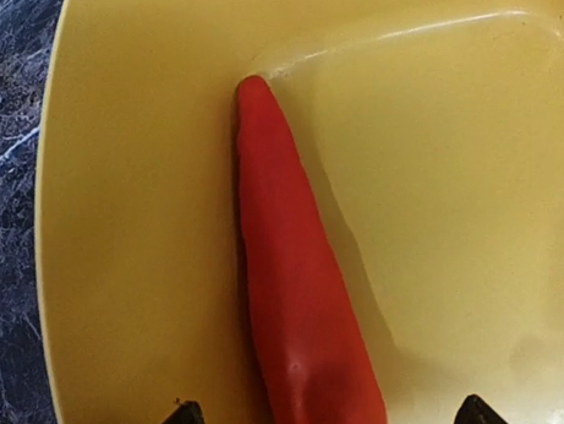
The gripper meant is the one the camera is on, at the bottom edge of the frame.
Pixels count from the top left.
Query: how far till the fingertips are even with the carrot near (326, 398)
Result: around 3.4 cm
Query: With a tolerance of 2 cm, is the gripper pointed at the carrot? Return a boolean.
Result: false
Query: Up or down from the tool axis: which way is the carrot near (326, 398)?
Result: down
